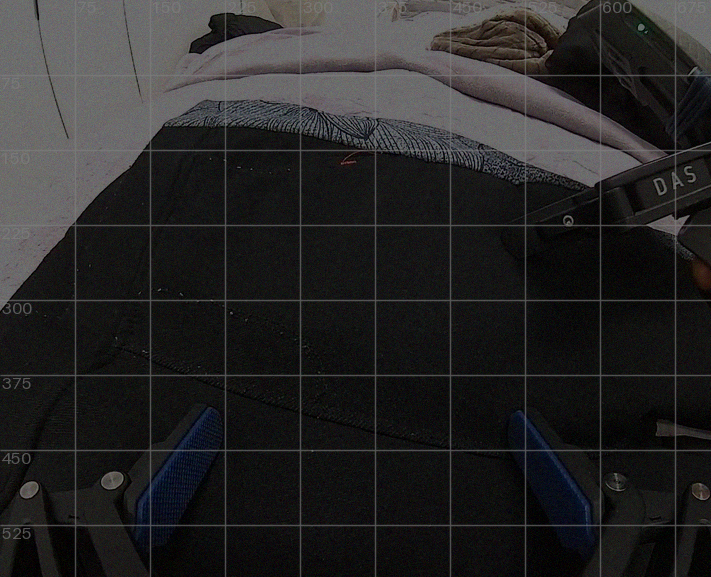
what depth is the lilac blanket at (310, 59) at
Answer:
Roughly 34.6 cm.
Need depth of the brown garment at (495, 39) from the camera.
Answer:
Roughly 34.6 cm.
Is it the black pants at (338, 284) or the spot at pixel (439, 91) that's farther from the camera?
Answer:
The spot at pixel (439, 91).
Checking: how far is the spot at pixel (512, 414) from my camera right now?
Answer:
Roughly 9.4 cm.
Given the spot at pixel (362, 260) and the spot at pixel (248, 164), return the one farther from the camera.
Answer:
The spot at pixel (248, 164).
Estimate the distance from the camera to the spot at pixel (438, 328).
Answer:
Roughly 11.6 cm.
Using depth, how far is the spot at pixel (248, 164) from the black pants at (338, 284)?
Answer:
Roughly 9.6 cm.
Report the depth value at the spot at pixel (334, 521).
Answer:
Roughly 8.0 cm.
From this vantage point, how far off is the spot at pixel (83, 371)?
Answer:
Roughly 10.1 cm.
